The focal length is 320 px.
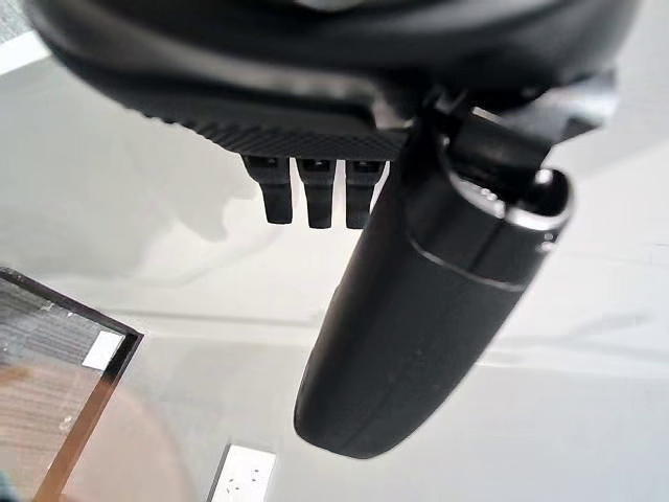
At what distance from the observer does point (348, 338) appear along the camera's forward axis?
75 mm

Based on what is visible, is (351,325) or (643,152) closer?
(351,325)

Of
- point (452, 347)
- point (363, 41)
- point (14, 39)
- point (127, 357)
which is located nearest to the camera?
point (363, 41)

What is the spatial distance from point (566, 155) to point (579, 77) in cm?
17.1

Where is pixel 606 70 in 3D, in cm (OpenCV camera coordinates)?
(6.0, -4.5, 7.3)

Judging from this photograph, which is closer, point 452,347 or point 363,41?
point 363,41

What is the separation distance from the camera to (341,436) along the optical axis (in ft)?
0.296

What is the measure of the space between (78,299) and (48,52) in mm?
645

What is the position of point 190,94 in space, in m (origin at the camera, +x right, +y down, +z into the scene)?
(-0.027, -0.029, 0.055)

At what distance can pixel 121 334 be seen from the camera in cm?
73.2

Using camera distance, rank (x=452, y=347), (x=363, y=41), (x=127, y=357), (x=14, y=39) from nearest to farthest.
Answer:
(x=363, y=41) → (x=452, y=347) → (x=14, y=39) → (x=127, y=357)

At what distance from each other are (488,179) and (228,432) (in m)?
0.625

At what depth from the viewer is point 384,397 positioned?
78mm

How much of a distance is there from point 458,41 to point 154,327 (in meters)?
0.815

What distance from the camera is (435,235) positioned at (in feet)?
0.182

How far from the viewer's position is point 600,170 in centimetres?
20.6

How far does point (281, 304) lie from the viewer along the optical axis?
497 millimetres

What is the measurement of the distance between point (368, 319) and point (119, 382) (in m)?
0.838

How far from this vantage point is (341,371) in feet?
0.261

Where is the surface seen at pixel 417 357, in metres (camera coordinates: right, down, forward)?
(0.015, 0.021, 0.069)

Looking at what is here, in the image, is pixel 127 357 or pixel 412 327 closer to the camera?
pixel 412 327

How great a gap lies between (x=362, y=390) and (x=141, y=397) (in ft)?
2.477

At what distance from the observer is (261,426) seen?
1.768ft
